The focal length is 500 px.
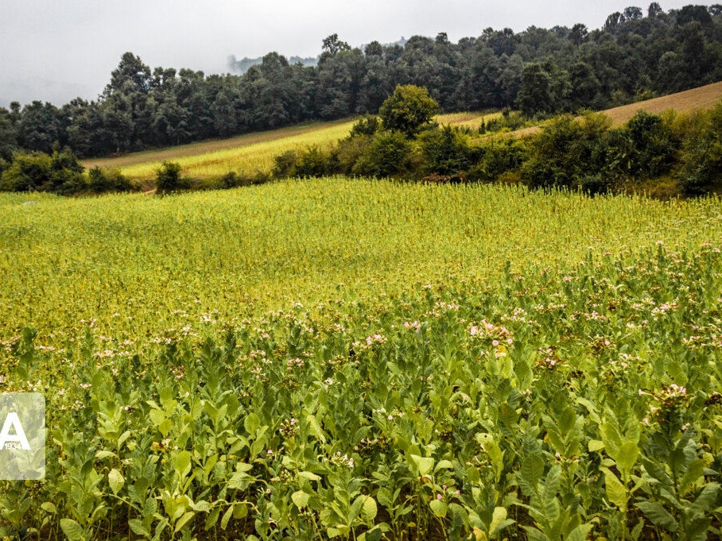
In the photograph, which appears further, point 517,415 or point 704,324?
point 704,324

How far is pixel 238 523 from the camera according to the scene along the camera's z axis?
11.0ft

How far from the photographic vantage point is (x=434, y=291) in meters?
8.47

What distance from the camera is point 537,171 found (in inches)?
985

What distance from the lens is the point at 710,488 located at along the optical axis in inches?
85.4

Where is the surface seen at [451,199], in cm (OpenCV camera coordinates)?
(417, -331, 2335)

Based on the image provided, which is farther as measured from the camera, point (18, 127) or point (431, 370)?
point (18, 127)

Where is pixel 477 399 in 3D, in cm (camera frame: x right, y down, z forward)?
(87, 96, 381)

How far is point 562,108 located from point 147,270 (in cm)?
4884

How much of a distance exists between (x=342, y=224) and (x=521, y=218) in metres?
6.88

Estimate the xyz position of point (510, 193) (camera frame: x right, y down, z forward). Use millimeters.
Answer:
(6926, -3604, 23387)

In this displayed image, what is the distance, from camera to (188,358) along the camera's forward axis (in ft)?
15.7

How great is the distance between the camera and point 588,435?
3195 mm

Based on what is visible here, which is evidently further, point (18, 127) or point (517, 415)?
point (18, 127)

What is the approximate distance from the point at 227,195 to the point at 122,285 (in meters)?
18.9

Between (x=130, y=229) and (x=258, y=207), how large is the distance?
6594 millimetres

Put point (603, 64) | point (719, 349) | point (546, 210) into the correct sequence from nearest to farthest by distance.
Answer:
point (719, 349)
point (546, 210)
point (603, 64)

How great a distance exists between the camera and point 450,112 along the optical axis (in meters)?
71.0

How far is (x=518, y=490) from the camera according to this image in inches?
129

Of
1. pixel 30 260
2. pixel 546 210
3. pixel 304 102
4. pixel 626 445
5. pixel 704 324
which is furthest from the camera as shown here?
pixel 304 102

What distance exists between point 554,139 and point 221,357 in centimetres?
2432

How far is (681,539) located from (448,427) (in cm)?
149

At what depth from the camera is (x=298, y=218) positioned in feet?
70.3
